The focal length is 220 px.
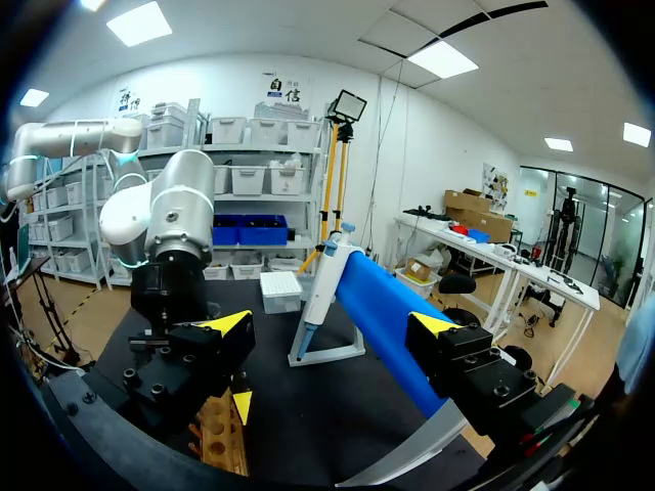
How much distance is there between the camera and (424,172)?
279.1 centimetres

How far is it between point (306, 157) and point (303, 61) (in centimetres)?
123.2

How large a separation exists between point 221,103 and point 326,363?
8.132 feet

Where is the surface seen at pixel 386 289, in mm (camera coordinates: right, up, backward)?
(52, -48, -197)

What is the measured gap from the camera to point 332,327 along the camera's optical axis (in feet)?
1.684

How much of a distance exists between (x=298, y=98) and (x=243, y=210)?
4.536 ft

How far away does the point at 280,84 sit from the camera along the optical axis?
74.41 inches

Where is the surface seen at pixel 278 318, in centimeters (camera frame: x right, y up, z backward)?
(-13.9, -20.8, -52.8)

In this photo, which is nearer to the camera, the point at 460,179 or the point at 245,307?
the point at 245,307

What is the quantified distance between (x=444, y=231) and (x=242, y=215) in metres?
2.065

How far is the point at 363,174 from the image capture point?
98.10 inches

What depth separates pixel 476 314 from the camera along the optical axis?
1812 millimetres

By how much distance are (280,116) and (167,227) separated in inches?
89.42

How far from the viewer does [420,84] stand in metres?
2.228

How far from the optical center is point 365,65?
199.0cm

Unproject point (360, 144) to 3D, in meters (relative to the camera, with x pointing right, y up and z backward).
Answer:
(0.341, 1.122, -2.382)

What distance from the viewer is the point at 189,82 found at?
1.524 metres

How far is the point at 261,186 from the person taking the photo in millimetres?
1616

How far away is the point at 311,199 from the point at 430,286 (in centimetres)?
147.2

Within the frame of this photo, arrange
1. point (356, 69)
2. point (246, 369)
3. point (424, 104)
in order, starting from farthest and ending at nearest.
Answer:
1. point (424, 104)
2. point (356, 69)
3. point (246, 369)

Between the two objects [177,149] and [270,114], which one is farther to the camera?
[270,114]

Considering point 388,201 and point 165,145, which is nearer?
point 165,145

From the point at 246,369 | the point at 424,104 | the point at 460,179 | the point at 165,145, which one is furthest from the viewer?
the point at 460,179
